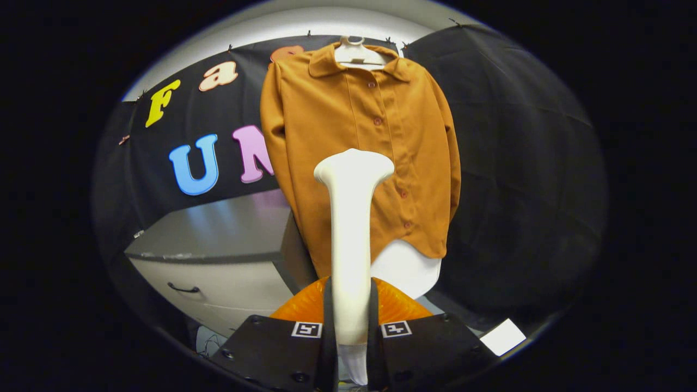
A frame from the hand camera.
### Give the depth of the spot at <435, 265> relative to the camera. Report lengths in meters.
0.471 meters

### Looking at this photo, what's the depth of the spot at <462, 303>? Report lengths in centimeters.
78.6 centimeters

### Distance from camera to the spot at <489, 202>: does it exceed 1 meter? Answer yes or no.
no

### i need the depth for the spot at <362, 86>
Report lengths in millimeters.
288 millimeters

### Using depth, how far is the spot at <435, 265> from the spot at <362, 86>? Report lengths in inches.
22.6 inches

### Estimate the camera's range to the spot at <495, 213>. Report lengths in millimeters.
582 millimeters

